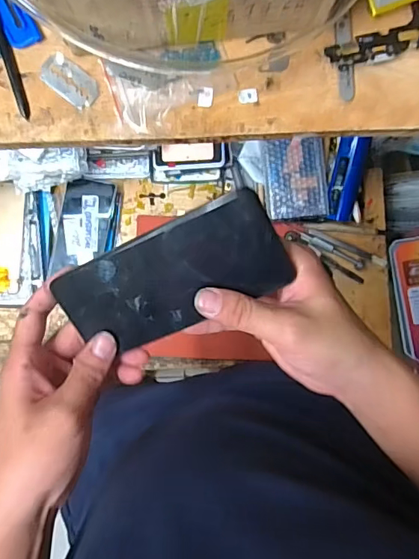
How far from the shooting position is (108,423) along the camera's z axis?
632 millimetres

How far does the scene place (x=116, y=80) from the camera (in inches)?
11.99

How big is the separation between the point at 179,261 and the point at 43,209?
0.430 metres

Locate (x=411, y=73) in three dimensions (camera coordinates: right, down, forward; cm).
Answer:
(13.2, -13.5, 30.4)

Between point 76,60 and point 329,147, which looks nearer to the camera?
point 76,60

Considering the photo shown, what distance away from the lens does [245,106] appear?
1.005ft

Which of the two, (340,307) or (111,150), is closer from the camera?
(340,307)

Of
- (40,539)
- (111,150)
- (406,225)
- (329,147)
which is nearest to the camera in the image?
(40,539)

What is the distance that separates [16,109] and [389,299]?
0.576 meters

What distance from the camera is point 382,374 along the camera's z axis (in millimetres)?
322

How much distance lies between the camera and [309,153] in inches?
25.74

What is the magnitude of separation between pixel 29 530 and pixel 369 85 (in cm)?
36.6

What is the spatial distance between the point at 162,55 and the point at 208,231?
120 mm

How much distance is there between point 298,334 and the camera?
304 mm

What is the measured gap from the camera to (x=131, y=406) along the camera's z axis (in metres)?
0.653

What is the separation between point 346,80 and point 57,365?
0.932ft

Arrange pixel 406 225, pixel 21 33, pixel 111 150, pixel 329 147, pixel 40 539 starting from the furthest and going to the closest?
1. pixel 406 225
2. pixel 329 147
3. pixel 111 150
4. pixel 40 539
5. pixel 21 33

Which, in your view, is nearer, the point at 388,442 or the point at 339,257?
the point at 388,442

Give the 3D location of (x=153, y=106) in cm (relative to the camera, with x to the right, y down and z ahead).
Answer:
(-3.7, -11.4, 30.5)

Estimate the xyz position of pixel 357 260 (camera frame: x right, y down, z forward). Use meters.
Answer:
(0.212, -0.028, 0.692)

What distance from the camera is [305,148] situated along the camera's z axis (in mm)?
653

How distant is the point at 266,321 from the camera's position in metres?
0.308

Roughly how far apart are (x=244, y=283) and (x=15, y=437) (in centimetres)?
17.9
